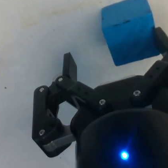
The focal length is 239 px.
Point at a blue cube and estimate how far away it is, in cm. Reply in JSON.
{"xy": [128, 28], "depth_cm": 22.3}
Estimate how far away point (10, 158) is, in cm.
47.0
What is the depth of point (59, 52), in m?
0.315
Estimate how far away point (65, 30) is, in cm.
29.5
